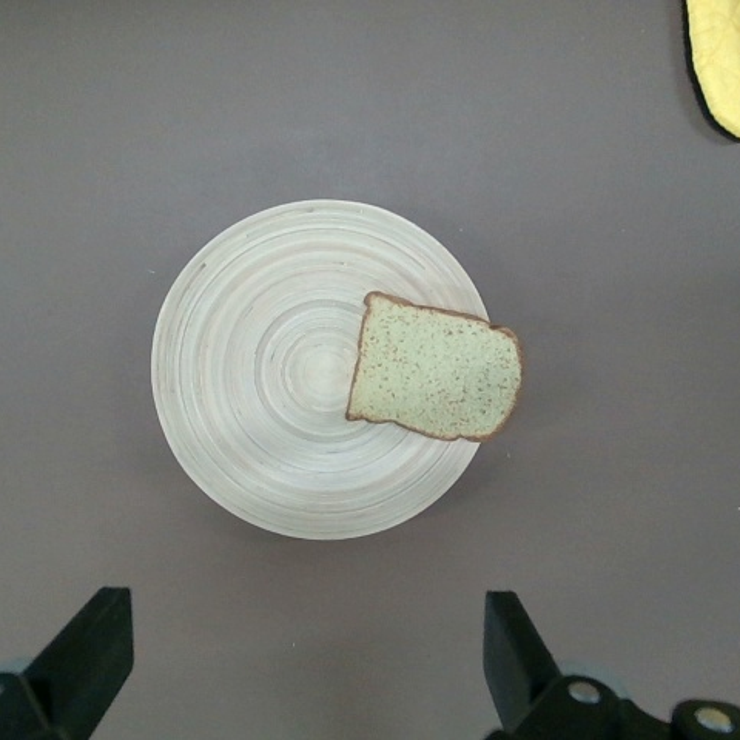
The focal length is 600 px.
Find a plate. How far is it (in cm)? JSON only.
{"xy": [259, 316], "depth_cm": 53.5}
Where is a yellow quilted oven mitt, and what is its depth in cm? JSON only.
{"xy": [729, 30], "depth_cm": 50.6}
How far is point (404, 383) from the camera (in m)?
0.527
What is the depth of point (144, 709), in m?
0.608
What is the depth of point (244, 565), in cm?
58.6
